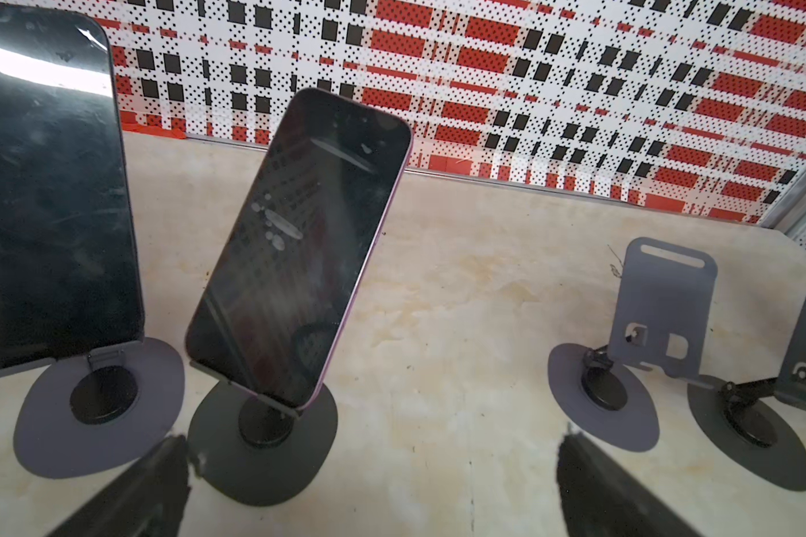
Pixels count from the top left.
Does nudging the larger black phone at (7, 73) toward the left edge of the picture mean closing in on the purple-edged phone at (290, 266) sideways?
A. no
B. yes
A
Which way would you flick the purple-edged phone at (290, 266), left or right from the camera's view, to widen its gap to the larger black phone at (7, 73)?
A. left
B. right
B
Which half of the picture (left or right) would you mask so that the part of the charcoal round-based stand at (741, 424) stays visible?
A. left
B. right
A
